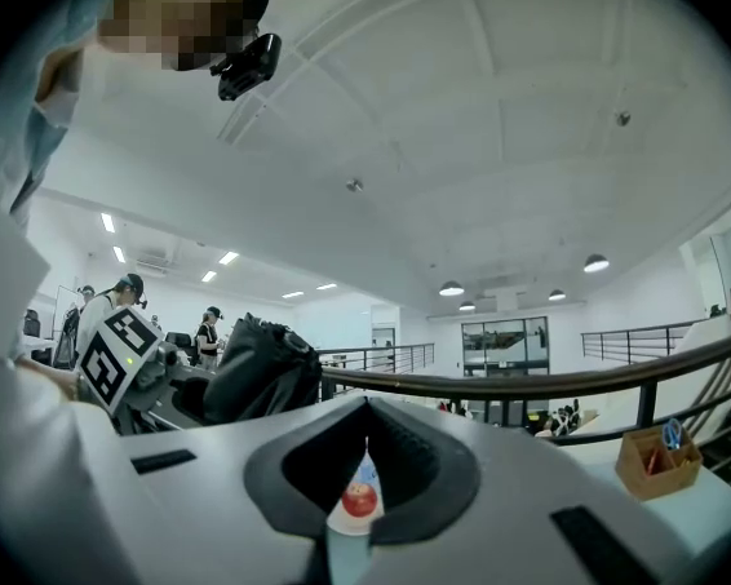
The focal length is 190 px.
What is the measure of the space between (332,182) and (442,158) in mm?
1773

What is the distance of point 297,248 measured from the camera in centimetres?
277.1

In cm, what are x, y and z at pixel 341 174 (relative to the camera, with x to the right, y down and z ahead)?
(-38.8, -187.9, 284.8)

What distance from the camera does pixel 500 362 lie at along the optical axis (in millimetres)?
6040

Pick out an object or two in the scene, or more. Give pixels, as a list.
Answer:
- umbrella (258, 369)

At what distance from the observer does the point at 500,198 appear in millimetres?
3006

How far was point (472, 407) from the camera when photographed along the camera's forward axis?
22.729ft

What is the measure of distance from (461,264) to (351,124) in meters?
4.53

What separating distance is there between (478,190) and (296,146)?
3.05 m

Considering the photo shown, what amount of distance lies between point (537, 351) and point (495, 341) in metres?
1.69

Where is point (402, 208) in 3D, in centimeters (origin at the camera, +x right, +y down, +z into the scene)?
(69.9, -162.1, 354.8)

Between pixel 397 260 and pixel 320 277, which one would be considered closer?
pixel 320 277

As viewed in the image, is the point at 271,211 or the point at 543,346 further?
the point at 543,346

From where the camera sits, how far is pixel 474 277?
5859 millimetres

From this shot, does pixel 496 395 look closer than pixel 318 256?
Yes

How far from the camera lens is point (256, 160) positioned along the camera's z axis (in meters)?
2.17

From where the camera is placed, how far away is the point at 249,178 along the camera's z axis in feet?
7.02

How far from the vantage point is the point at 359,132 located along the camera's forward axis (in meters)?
2.17
